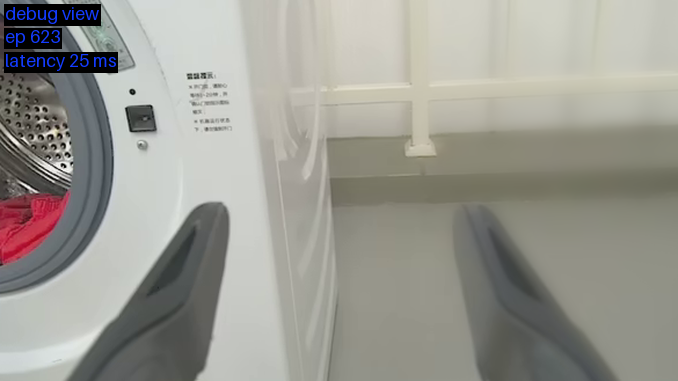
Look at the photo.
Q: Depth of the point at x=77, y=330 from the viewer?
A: 0.538 m
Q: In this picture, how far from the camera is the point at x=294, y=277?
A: 0.547 m
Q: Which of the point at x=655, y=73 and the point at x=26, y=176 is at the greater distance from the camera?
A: the point at x=655, y=73
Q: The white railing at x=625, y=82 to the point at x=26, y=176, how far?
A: 1.254 m
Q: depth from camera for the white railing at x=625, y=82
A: 1.318 m
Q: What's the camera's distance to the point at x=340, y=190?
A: 1.320 m
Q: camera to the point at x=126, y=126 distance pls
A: 0.451 m
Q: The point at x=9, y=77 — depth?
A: 0.835 m
